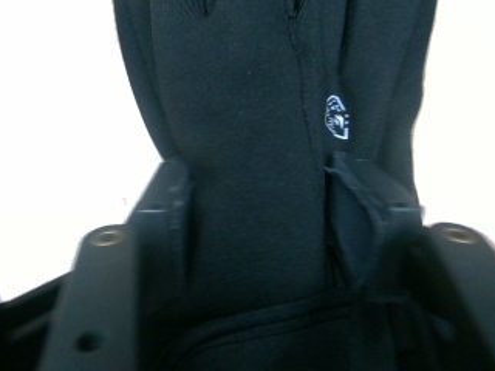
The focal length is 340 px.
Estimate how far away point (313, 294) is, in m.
0.10
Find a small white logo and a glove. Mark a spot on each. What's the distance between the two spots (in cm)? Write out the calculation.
Small white logo: pixel (336, 118), depth ≈ 10.7 cm
Glove: pixel (260, 155), depth ≈ 9.8 cm
Gap in the image plane ≈ 2.8 cm
Depth gap = 10.7 − 9.8 = 0.9 cm
Straight-line distance = √(gap in the image plane² + depth gap²) = √(2.8² + 0.9²) = 2.9 cm
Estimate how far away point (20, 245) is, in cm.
11.0
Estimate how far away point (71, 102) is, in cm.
12.4
